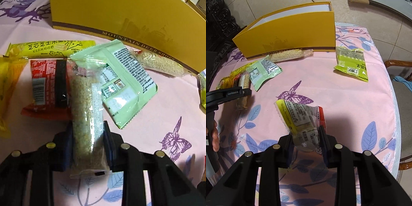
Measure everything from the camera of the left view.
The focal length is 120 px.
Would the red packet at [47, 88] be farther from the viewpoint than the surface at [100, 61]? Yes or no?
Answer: No
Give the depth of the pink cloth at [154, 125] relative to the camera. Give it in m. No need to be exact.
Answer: 0.14 m
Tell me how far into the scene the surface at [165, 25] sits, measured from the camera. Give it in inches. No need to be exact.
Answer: 5 in
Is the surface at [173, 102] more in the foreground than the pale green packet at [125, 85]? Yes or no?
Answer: No
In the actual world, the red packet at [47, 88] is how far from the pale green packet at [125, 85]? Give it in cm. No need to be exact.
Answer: 9 cm
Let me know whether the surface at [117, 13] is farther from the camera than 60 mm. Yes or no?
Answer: Yes
